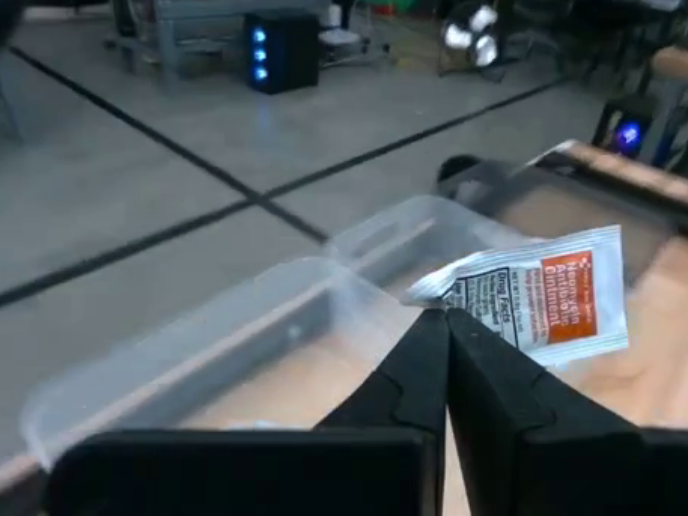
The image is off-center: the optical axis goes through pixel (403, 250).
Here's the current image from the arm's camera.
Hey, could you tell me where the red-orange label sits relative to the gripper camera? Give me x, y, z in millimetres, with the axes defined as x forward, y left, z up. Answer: (132, -45, -5)
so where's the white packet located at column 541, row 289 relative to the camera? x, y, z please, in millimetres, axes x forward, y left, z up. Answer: (131, -37, -11)
